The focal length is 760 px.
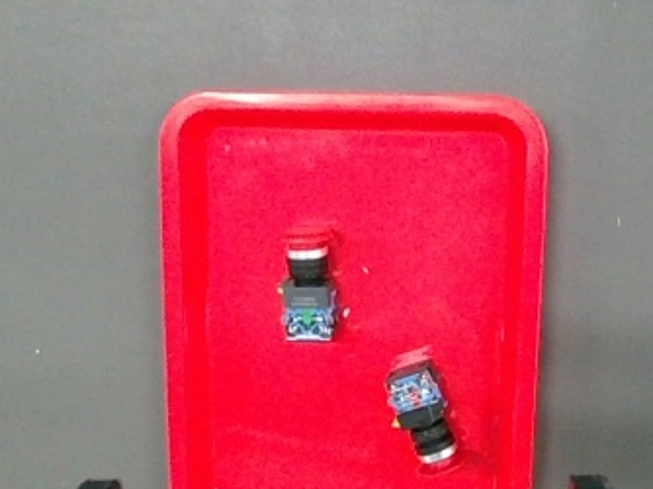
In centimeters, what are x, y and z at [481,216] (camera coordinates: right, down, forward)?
(10.9, -2.0, 52.4)

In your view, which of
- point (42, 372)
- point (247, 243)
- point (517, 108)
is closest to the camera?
point (517, 108)

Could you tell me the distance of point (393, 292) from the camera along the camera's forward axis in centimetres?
54.6

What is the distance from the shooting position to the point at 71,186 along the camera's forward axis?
1.912 ft

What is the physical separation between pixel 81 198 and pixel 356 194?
0.208m

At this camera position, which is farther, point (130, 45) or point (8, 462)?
point (8, 462)

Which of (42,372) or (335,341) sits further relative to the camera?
(42,372)

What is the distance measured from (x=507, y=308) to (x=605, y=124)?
144mm

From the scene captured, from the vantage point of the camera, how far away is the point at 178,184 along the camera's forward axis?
543 mm

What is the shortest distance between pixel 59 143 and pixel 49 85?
0.141 feet

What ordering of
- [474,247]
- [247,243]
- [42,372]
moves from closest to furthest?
[474,247] → [247,243] → [42,372]

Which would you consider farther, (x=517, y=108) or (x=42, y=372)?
(x=42, y=372)

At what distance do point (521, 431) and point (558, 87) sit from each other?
0.794ft

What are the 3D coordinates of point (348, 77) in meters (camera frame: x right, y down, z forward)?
(0.016, -0.117, 0.529)

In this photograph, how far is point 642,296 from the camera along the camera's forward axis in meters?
0.511

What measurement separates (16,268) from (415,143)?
321 millimetres

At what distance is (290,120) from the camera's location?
0.534 meters

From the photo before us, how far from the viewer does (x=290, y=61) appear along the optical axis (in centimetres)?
53.6

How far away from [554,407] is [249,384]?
0.744 feet

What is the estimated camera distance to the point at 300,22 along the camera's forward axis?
20.85 inches

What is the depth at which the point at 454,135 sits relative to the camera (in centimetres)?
51.9

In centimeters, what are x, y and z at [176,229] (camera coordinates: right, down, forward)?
(-10.4, -1.0, 54.8)

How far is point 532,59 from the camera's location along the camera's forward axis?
50.2cm
